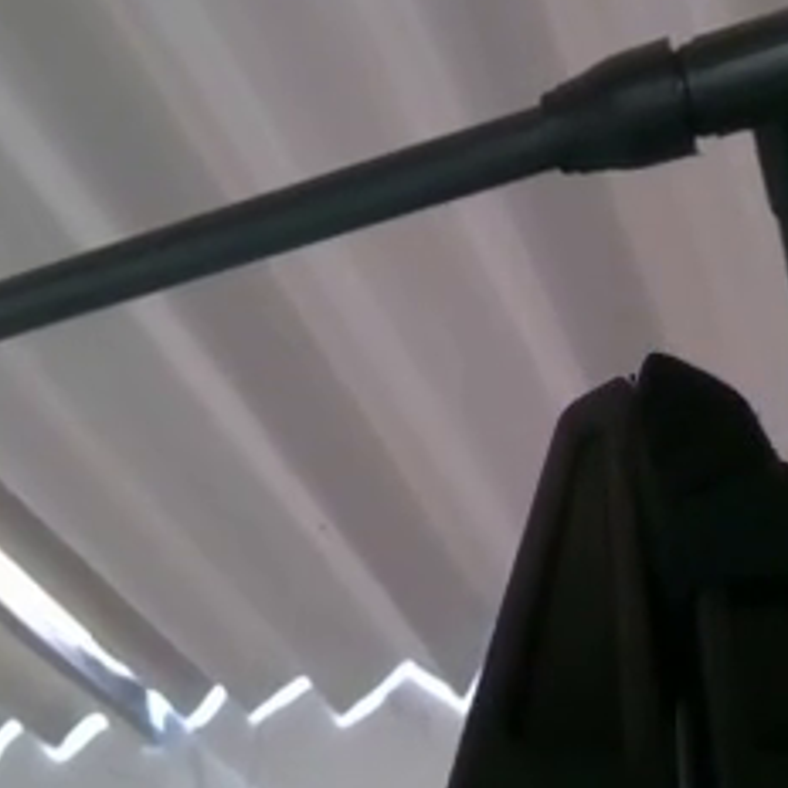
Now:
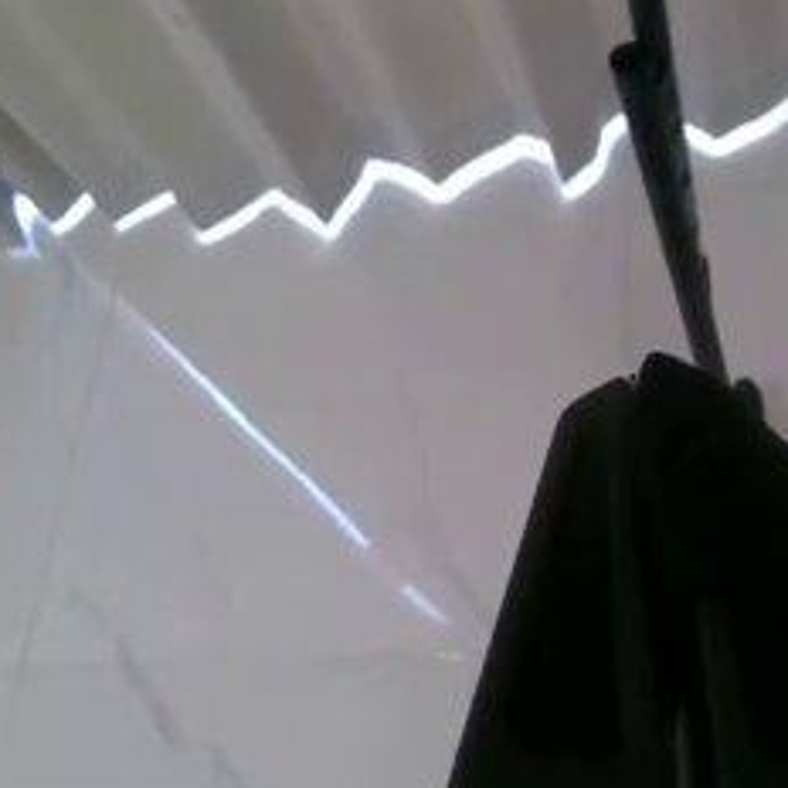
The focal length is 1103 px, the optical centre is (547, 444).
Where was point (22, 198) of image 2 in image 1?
[155, 695]
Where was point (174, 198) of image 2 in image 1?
[310, 683]
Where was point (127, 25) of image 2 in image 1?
[266, 532]
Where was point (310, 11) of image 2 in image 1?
[442, 504]
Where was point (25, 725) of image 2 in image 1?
out of view
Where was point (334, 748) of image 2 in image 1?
out of view
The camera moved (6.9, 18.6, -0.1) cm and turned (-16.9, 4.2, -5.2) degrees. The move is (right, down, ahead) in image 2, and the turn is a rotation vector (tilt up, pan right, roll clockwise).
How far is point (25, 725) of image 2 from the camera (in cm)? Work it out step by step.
Same point in image 1: out of view, so can't triangulate
Depth by eye: about 132.3 cm
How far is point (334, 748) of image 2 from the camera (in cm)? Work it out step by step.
Same point in image 1: out of view, so can't triangulate
Depth by eye: about 122.9 cm
